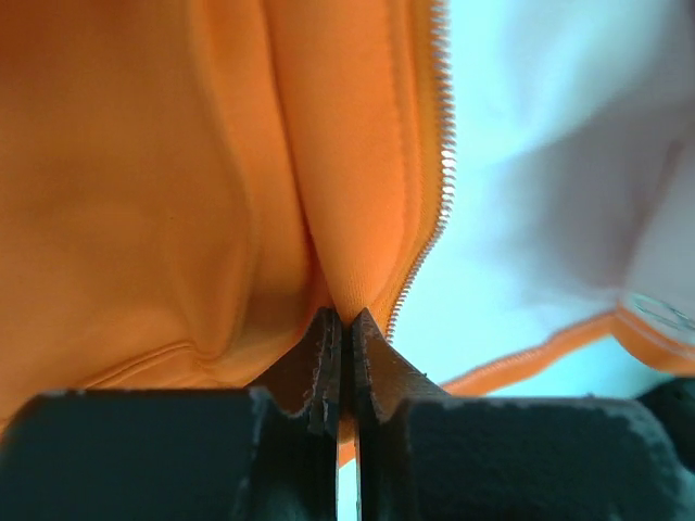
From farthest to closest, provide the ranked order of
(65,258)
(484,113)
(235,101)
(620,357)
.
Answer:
(620,357) → (484,113) → (65,258) → (235,101)

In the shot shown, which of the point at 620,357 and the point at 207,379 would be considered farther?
the point at 620,357

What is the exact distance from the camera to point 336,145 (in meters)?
0.141

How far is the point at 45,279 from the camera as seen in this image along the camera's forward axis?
0.152 m

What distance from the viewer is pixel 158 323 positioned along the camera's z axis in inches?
6.59

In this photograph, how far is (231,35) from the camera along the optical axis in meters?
0.123

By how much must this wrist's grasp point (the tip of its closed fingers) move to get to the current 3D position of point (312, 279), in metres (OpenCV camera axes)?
(-0.013, -0.013, 0.003)

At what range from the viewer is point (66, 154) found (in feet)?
0.451

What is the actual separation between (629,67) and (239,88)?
0.221m

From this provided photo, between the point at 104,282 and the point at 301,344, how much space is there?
96mm

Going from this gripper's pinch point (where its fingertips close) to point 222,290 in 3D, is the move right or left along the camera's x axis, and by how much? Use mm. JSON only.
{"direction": "left", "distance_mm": 46}

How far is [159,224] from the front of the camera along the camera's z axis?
5.98 inches

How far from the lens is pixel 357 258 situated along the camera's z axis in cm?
14.3

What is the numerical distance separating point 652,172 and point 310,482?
1.012 ft

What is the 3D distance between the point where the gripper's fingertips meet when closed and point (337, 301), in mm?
16

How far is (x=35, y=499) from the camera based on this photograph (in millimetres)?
29

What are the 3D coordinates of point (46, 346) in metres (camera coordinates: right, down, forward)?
(-0.114, 0.031, 0.159)

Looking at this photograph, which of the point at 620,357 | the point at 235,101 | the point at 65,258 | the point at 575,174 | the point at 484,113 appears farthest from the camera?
the point at 620,357

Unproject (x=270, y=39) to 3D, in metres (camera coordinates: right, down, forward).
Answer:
(-0.023, -0.067, 0.126)

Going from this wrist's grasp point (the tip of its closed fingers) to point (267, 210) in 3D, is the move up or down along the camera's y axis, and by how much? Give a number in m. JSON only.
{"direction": "up", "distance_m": 0.037}

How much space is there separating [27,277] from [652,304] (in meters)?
0.332

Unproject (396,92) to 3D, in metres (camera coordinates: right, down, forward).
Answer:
(0.017, -0.061, 0.151)

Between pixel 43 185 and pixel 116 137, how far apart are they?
3.0 centimetres

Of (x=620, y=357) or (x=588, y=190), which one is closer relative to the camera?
(x=588, y=190)

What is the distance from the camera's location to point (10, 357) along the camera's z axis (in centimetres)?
15.5

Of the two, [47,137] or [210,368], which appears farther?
[210,368]

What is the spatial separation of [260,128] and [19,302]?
10.8 centimetres
